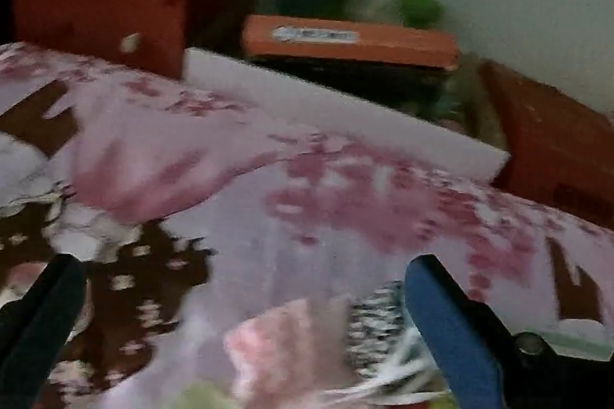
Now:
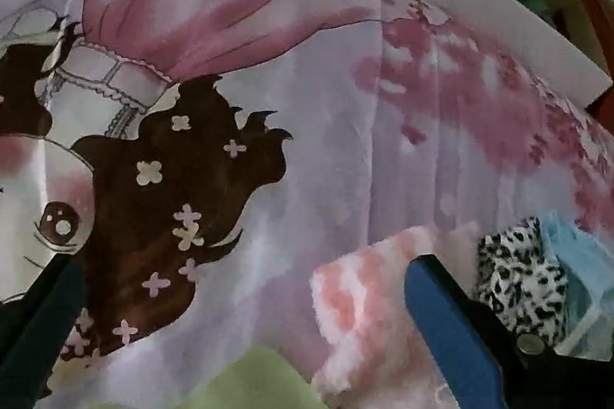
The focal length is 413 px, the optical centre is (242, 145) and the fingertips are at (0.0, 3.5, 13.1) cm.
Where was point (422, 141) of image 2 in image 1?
[315, 244]
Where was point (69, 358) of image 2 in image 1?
[79, 395]
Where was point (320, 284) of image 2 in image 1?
[230, 337]
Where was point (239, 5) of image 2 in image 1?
[178, 164]
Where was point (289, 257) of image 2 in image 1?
[216, 329]
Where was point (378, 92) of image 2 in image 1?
[280, 215]
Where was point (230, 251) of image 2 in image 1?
[176, 326]
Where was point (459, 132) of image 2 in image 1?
[348, 232]
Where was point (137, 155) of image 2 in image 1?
[115, 272]
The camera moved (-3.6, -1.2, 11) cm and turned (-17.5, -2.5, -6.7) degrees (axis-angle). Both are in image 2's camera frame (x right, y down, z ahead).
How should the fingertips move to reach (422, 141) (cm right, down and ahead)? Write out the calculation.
Match in image 1: (315, 244)
Lens distortion: too large to triangulate
Estimated depth ≈ 23.1 cm
Right of the camera ≈ 10.8 cm
Down from the camera ≈ -0.3 cm
From the fingertips = (right, down, depth) - fingertips = (10.8, -0.3, 23.1) - (0.0, 3.5, 13.1) = (10.8, -3.8, 10.0) cm
Would the fingertips close on that exact spot? no
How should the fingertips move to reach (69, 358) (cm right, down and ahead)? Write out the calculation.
Match in image 1: (79, 395)
Lens distortion: too large to triangulate
Estimated depth ≈ 13.8 cm
Right of the camera ≈ -6.9 cm
Down from the camera ≈ 8.5 cm
From the fingertips = (right, down, depth) - fingertips = (-6.9, 8.5, 13.8) - (0.0, 3.5, 13.1) = (-6.9, 5.0, 0.7) cm
Would the fingertips close on that exact spot? no
